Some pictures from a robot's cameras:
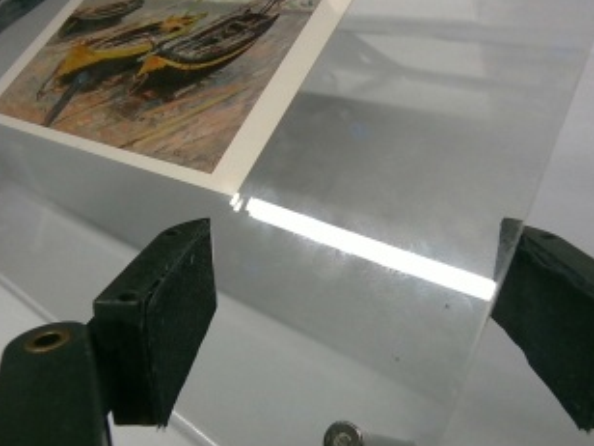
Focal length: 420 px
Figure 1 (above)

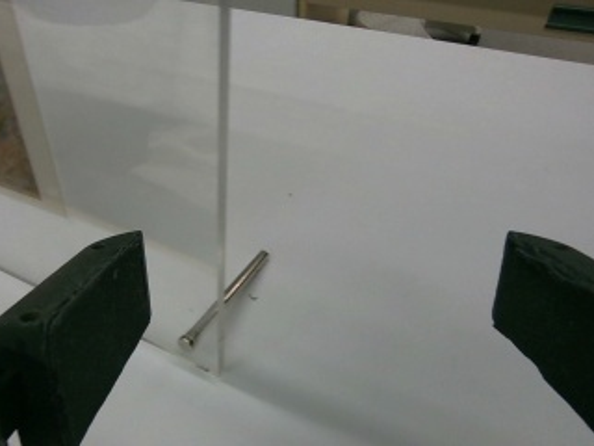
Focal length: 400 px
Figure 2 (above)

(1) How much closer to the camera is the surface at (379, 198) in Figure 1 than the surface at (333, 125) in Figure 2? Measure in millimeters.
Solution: 125 mm
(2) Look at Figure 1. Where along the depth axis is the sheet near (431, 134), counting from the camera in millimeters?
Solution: Roughly 200 mm
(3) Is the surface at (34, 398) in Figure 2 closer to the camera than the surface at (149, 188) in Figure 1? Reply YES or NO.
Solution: YES
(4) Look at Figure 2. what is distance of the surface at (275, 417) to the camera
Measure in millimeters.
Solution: Roughly 158 mm
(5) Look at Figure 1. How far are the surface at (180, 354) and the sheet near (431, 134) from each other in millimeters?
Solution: Roughly 163 mm
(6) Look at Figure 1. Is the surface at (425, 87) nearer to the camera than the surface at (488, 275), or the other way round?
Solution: The surface at (488, 275)
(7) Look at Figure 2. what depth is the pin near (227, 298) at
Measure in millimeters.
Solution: Roughly 198 mm
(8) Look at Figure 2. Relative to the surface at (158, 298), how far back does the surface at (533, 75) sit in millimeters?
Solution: Roughly 186 mm
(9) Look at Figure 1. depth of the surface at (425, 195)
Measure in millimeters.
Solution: Roughly 181 mm
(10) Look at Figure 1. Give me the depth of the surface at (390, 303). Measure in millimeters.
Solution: Roughly 158 mm
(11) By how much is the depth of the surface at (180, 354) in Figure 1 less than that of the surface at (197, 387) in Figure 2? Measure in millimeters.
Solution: 83 mm
